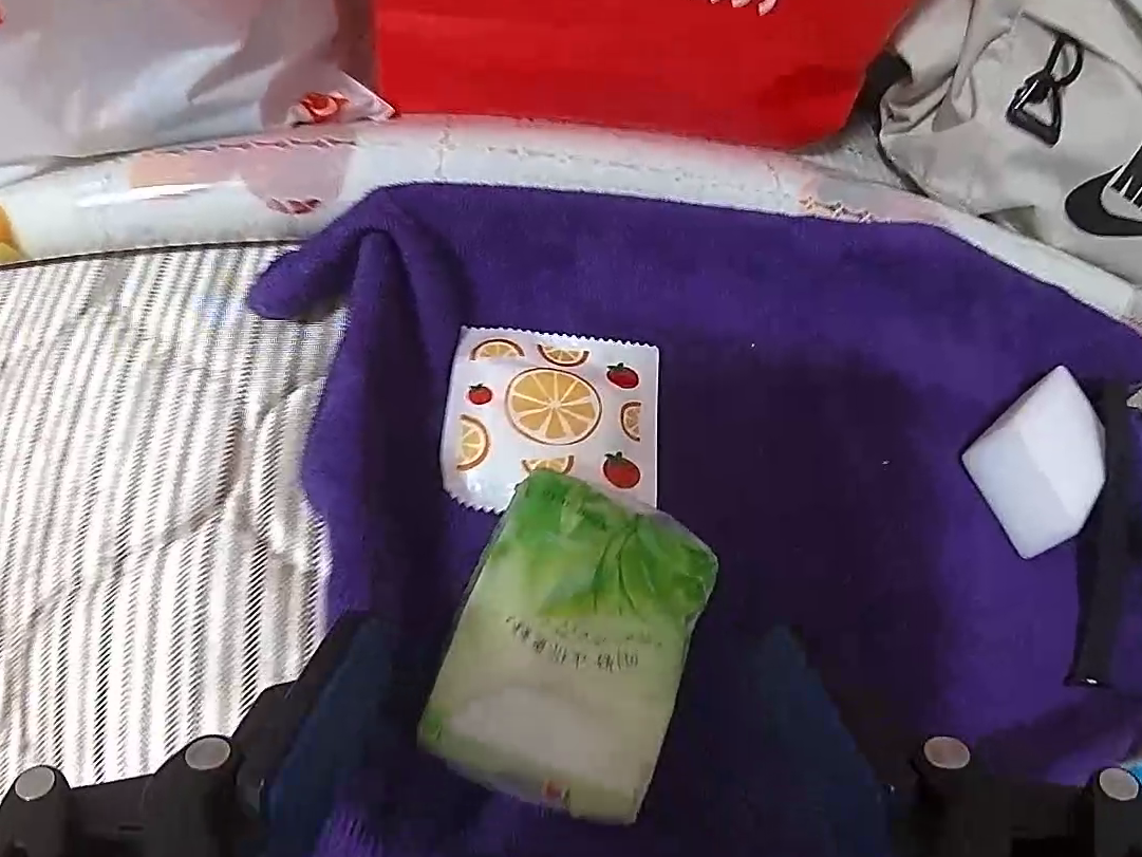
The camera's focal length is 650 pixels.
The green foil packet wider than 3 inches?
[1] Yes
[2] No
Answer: [2]
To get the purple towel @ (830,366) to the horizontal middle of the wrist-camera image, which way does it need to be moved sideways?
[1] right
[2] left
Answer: [2]
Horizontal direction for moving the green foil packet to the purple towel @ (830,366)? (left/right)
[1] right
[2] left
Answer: [1]
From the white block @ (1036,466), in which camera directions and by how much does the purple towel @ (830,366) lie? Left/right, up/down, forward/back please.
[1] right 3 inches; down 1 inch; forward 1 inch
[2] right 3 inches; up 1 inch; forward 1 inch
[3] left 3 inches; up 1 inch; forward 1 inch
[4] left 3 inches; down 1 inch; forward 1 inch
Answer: [3]
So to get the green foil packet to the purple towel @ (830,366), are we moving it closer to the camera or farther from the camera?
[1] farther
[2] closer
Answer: [1]
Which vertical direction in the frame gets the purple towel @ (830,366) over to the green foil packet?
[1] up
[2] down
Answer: [2]
